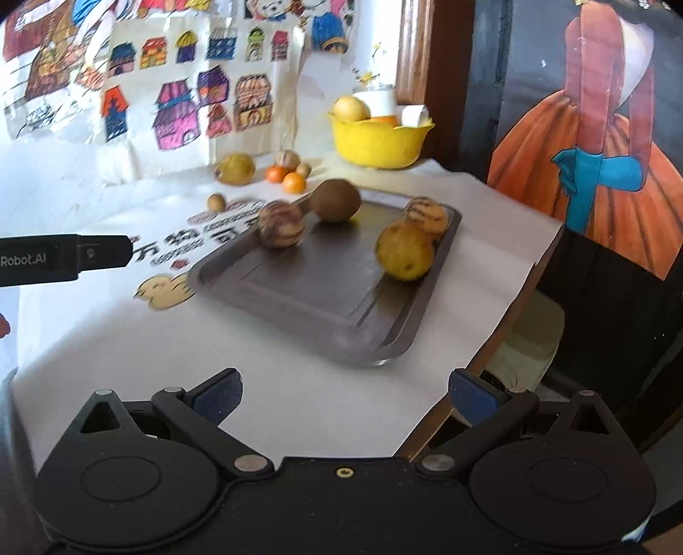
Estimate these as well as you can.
Image question: is the yellow bowl at x=368, y=143 up or down from the metal tray at x=325, y=290? Answer: up
Where the yellow-green fruit at x=404, y=249 currently is, that's where the metal tray at x=325, y=290 should go; what's the move in the camera's left/right, up/down and forward/back directions? In cm, please. A rough figure will do. Answer: right by 7 cm, up by 3 cm, back by 2 cm
To get the brown round fruit at x=335, y=201 to the metal tray at x=325, y=290, which way does it have to go in the frame: down or up? Answer: down
Does the yellow-green fruit at x=404, y=249 have to move farther from or closer to the camera to get to the yellow bowl at x=368, y=143? Answer: farther
